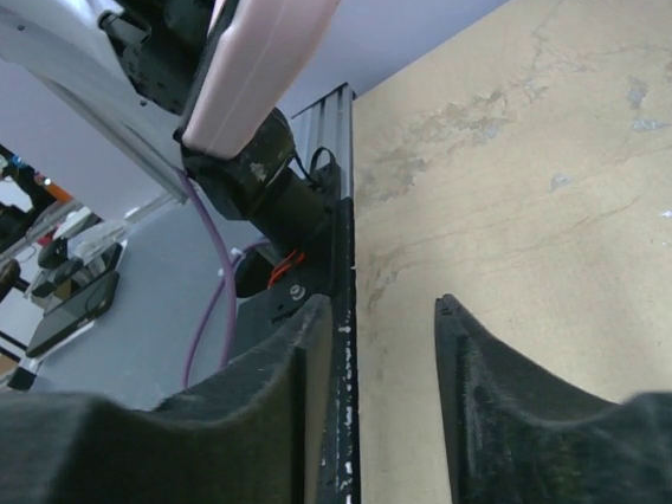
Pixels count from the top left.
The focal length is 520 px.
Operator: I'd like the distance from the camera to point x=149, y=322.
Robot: 61.4 centimeters
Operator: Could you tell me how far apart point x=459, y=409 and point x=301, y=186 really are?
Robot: 38.9 centimeters
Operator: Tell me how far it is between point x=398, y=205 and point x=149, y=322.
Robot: 33.3 centimeters
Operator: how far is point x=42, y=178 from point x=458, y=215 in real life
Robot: 137.4 centimeters
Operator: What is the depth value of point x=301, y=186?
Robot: 47.3 centimeters
